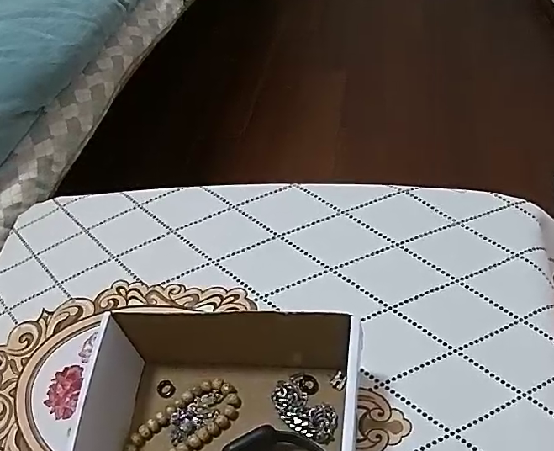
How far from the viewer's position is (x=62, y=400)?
39.4 centimetres

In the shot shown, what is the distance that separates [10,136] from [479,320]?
23.73 inches

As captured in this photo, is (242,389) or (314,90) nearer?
(242,389)

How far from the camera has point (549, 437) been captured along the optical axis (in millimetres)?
304

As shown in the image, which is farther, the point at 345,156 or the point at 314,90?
the point at 314,90

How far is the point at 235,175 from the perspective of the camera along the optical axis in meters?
1.236

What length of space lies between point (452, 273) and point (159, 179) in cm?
97.6

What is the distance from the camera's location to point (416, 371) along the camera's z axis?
1.183ft

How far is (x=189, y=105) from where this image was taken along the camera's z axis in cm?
148.5

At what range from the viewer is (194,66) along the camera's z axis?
1.654m

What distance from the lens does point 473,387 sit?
34.4 cm

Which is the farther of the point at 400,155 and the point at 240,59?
the point at 240,59

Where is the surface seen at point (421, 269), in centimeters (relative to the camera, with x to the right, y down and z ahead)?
(12.1, 3.6, 42.4)

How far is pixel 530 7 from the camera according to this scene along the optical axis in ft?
5.960

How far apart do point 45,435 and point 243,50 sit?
1507 millimetres

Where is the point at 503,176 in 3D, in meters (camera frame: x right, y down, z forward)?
(0.516, -0.130, 1.129)

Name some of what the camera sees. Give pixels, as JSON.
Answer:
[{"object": "beaded bracelet", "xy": [182, 427]}]

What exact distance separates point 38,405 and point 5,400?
0.137 ft
